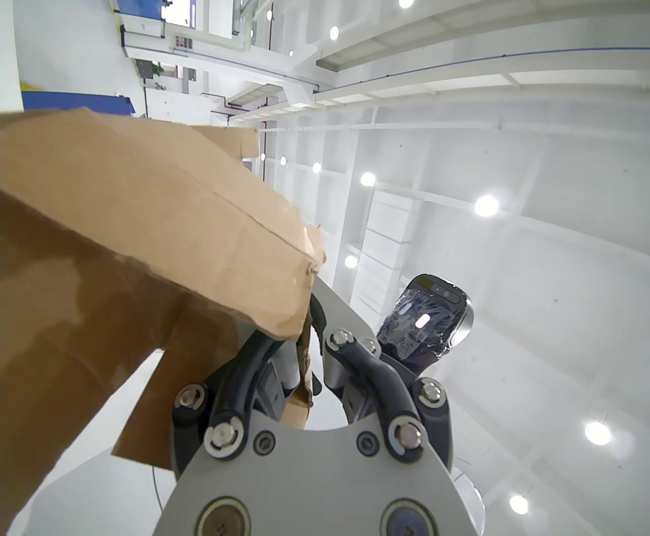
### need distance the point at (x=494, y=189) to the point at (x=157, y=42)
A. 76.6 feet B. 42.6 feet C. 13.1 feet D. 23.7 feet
D

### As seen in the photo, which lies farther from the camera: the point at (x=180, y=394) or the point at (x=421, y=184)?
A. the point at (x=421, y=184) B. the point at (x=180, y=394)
A

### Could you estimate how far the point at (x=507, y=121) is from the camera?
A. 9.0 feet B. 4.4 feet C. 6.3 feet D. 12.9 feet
D

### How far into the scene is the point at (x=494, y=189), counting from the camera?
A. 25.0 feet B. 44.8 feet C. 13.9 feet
C

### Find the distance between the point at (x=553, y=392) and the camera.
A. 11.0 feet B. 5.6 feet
A

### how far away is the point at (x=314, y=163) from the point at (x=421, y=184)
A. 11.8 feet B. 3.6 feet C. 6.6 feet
A

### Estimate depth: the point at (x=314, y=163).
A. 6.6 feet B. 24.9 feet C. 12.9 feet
B

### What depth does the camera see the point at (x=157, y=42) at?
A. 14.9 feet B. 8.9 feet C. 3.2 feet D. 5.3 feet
A

